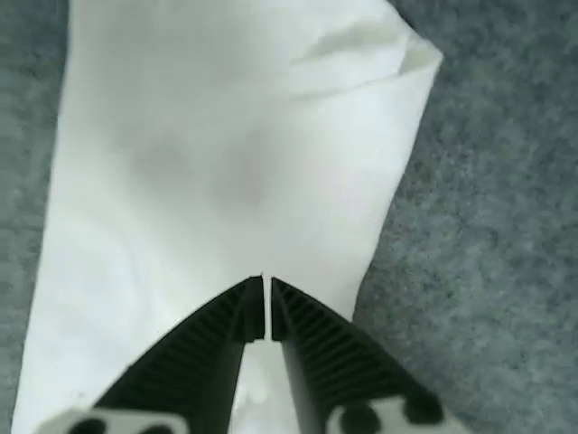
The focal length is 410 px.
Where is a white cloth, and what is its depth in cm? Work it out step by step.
Pixel: (236, 137)
Edges: (49, 196), (376, 241)
Size in the image = √((376 - 49)² + (241 - 196)²) = 330 px
Real size ≈ 11.5 cm
Depth = focal length × real size / size in the image = 410 × 11.5 / 330 = 14.3 cm
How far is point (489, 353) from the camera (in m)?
0.177
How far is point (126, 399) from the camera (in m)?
0.081
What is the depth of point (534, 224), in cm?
14.6
